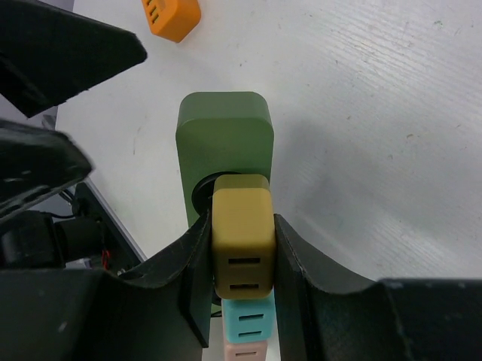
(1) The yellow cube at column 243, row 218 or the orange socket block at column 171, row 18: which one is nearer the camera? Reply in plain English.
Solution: Out of the yellow cube at column 243, row 218 and the orange socket block at column 171, row 18, closest to the camera is the yellow cube.
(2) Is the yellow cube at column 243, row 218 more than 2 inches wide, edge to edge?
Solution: No.
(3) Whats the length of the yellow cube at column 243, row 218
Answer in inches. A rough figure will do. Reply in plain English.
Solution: Lengthwise, the yellow cube at column 243, row 218 comes in at around 2 inches.
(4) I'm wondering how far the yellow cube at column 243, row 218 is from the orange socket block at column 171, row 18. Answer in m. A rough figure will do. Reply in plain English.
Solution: The direct distance between the orange socket block at column 171, row 18 and the yellow cube at column 243, row 218 works out to 0.26 meters.
